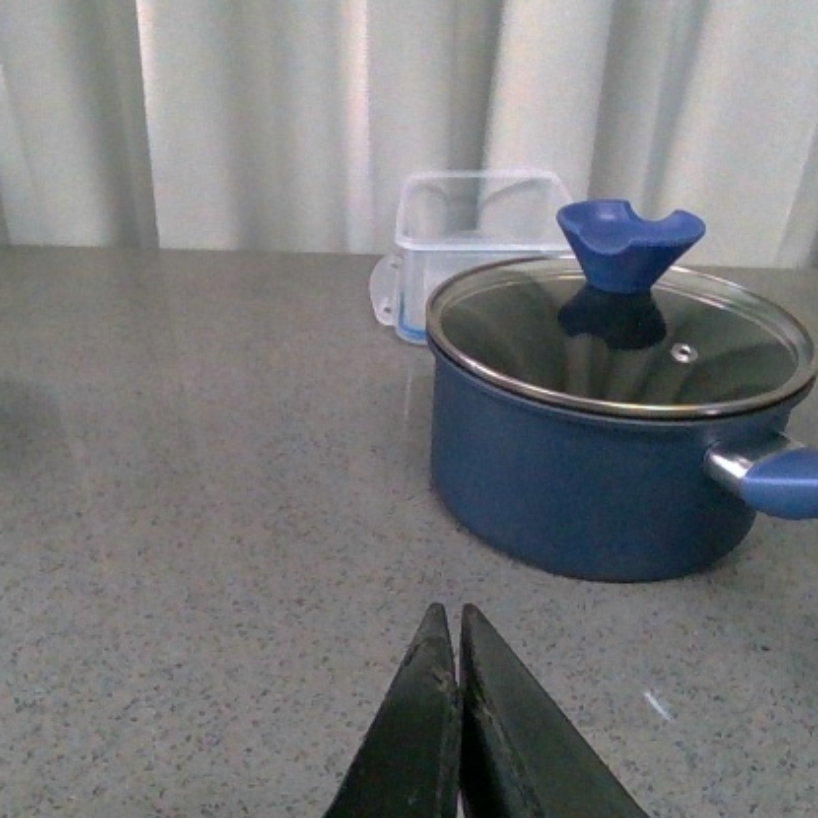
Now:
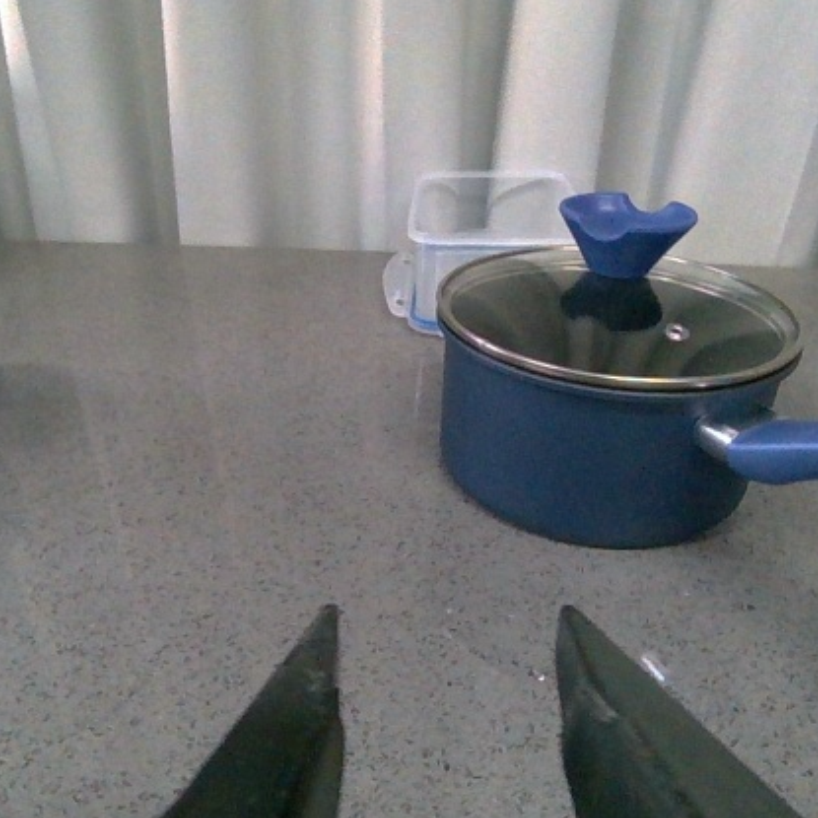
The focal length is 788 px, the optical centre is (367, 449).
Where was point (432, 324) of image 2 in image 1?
[421, 334]
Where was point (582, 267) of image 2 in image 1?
[579, 277]
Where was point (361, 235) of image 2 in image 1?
[347, 237]
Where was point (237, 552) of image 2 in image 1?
[213, 591]
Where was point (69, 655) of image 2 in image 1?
[29, 712]
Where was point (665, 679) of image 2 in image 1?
[675, 732]
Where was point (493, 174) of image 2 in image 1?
[484, 174]
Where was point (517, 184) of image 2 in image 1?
[509, 184]
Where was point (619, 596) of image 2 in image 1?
[624, 636]
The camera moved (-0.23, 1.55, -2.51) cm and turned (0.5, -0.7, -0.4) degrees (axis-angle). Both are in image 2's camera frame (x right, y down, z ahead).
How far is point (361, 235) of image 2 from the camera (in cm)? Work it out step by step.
In image 1: (347, 237)
Lens distortion: small
With the camera's turn undone = (347, 237) rotated by (-0.5, 0.7, 0.4) degrees = (358, 244)
Disparity in y = 244 − 235 = 9 px, too small to triangulate
Depth by eye ≈ 77.3 cm
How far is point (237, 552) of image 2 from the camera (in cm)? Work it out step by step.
In image 1: (213, 591)
Lens distortion: small
With the camera's turn undone = (213, 591) rotated by (-0.5, 0.7, 0.4) degrees = (222, 597)
Disparity in y = 597 − 552 = 45 px
Pixels from centre = 597 − 449 = 148 px
Depth = (focal length × move down − pixels from centre × move ahead) / disparity = (788 × 1.55 − 148 × (-2.51)) / 45 = (1221.4 − (-371.48)) / 45 = 1592.88 / 45 = 35.4 cm
